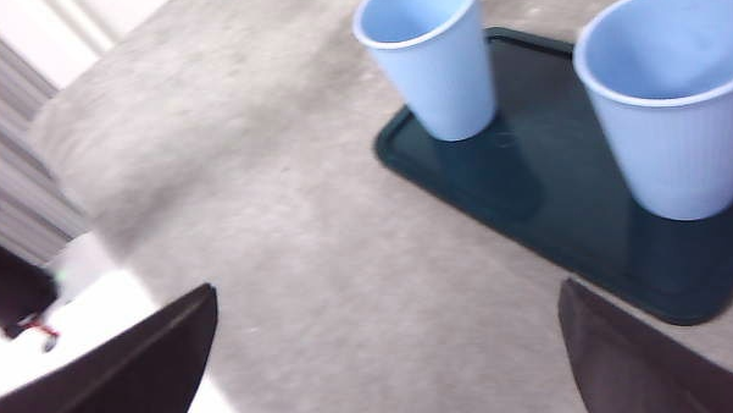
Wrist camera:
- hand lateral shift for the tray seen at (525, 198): right 89 millimeters
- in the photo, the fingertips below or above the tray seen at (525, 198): below
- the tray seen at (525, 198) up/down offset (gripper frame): down 77 millimeters
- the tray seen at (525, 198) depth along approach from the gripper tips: 222 millimeters
